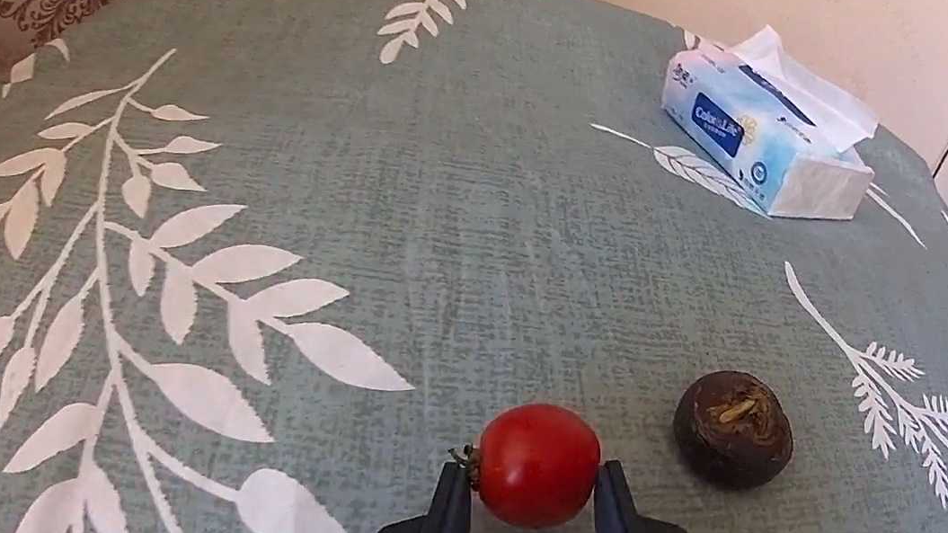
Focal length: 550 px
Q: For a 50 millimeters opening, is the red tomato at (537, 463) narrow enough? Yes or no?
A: yes
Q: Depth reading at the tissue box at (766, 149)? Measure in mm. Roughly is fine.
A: 269
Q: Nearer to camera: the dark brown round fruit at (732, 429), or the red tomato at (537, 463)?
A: red tomato
